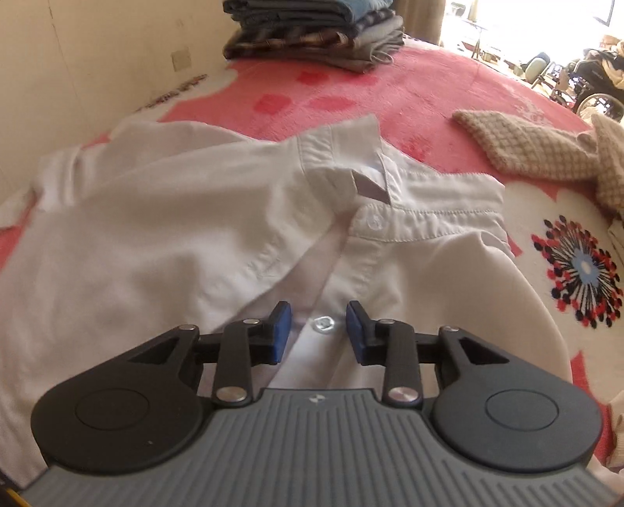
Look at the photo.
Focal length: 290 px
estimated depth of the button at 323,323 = 5.6 inches
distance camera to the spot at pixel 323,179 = 7.3 inches
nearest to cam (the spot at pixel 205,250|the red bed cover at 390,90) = The spot at pixel 205,250
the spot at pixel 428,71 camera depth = 17.0 inches
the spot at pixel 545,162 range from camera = 9.3 inches
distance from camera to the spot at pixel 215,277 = 6.0 inches
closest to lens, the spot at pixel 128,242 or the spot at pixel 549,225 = The spot at pixel 128,242
